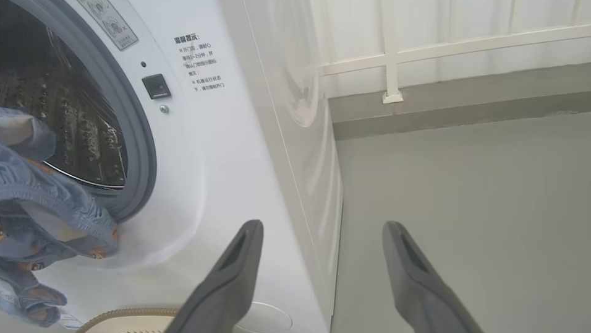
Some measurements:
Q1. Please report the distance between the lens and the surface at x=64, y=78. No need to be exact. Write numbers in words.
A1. Forty-five centimetres.

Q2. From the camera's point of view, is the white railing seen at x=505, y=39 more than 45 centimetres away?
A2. Yes.

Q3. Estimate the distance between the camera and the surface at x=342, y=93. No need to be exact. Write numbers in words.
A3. One hundred thirteen centimetres.

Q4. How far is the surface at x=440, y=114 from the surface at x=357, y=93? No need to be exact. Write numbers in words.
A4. Thirty-one centimetres.

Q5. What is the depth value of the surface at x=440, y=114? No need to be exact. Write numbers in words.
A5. Ninety-four centimetres.

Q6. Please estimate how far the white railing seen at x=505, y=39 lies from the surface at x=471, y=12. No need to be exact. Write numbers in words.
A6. Thirteen centimetres.

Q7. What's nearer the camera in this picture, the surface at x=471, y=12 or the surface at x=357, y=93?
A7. The surface at x=471, y=12.

